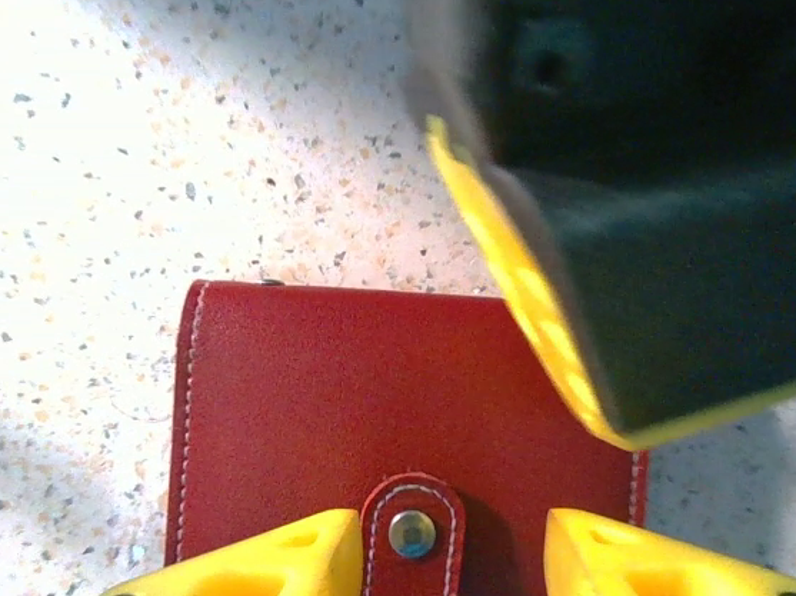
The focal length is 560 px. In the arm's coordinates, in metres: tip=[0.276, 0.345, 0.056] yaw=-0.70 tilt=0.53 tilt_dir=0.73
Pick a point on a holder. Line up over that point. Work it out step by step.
Holder: pixel (343, 396)
Where the gripper would land: (444, 504)
Offset right in the image ≈ -0.021 m
Offset up in the image ≈ 0.022 m
Image right, in the arm's axes = (cos(yaw), sin(yaw)) = (cos(-0.70), sin(-0.70)) = (0.765, -0.644)
Image up, in the arm's axes = (-sin(yaw), cos(yaw)) = (0.644, 0.765)
Move = offset right × image right + offset up × image up = -0.021 × (0.765, -0.644) + 0.022 × (0.644, 0.765) = (-0.002, 0.030) m
New position = tip + move = (0.276, 0.345) + (-0.002, 0.030) = (0.274, 0.375) m
Length of the move = √((-0.002)² + 0.030²) = 0.030 m
Lined up before the move (within 0.02 m)? 0.030 ≥ 0.02, so no
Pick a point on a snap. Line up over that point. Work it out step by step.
Snap: pixel (410, 530)
Where the gripper would land: (444, 504)
Offset right in the image ≈ -0.007 m
Offset up in the image ≈ -0.006 m
Image right, in the arm's axes = (cos(yaw), sin(yaw)) = (cos(-0.70), sin(-0.70)) = (0.765, -0.644)
Image up, in the arm's axes = (-sin(yaw), cos(yaw)) = (0.644, 0.765)
Move = offset right × image right + offset up × image up = -0.007 × (0.765, -0.644) + (-0.006) × (0.644, 0.765) = (-0.009, 0.000) m
New position = tip + move = (0.276, 0.345) + (-0.009, 0.000) = (0.267, 0.345) m
Length of the move = √((-0.009)² + 0.000²) = 0.009 m
Lined up before the move (within 0.02 m)? 0.009 < 0.02, so yes
